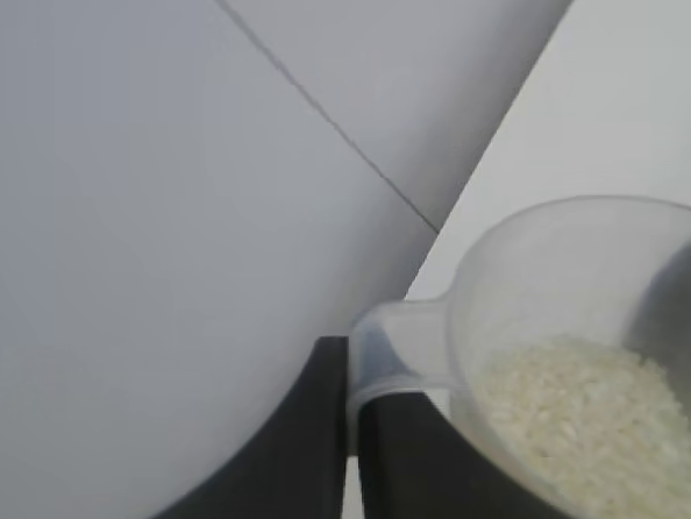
How far away from the viewer does the spot at pixel x=481, y=473 sit?
Options: 11.9 centimetres | 7.4 centimetres | 19.2 centimetres
7.4 centimetres
Which is closer to the camera if you compare the spot at pixel x=503, y=9 and the spot at pixel x=183, y=369?
Options: the spot at pixel x=183, y=369 | the spot at pixel x=503, y=9
the spot at pixel x=183, y=369
depth of the spot at pixel x=150, y=482
Options: 81.5 centimetres | 43.7 centimetres
43.7 centimetres
How far does the camera sit from the spot at pixel x=297, y=83?
Options: 220.1 centimetres | 475.8 centimetres | 101.8 centimetres | 47.1 centimetres
47.1 centimetres
Let me know the depth of the spot at pixel x=162, y=349.
Options: 43.1 centimetres | 24.9 centimetres
43.1 centimetres
What's the z-distance of the spot at pixel x=299, y=205 from the camera?
Options: 48.8 centimetres | 33.8 centimetres
48.8 centimetres
How much is the distance from the spot at pixel x=162, y=349 to the spot at pixel x=297, y=83?
Options: 14.5 centimetres | 22.6 centimetres | 35.2 centimetres | 54.9 centimetres
22.6 centimetres
